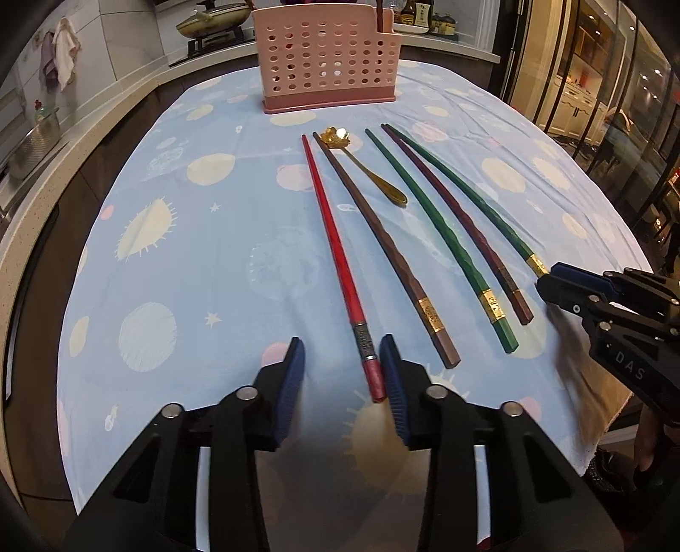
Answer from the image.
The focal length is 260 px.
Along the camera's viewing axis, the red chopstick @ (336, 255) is 15.5 cm out.
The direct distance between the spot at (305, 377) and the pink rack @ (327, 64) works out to 32.8 cm.
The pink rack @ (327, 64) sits 24.0 cm from the camera.
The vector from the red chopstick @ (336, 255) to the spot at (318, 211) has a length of 4.1 cm.
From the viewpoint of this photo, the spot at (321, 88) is 26.6 cm away.
